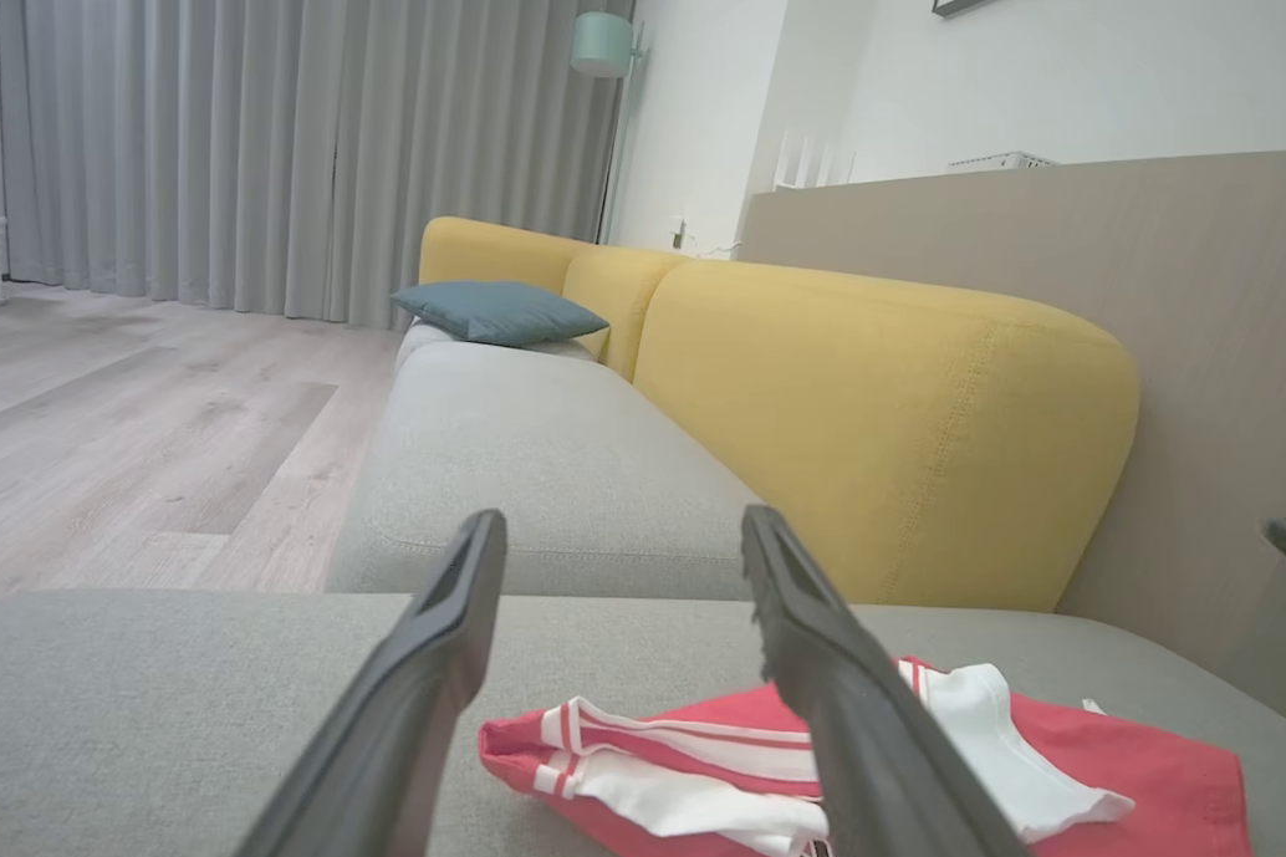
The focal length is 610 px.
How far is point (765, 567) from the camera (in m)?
0.091
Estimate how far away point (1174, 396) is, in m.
0.704
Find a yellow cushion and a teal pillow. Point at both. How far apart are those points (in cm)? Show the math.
Yellow cushion: pixel (914, 408), depth ≈ 68.8 cm
Teal pillow: pixel (505, 312), depth ≈ 167.4 cm
Offset across the image ≈ 74.8 cm
Depth offset = 167.4 − 68.8 = 98.6 cm
Distance = √(offset across the image² + depth offset²) = √(74.8² + 98.6²) = 123.8 cm
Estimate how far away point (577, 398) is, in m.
1.151
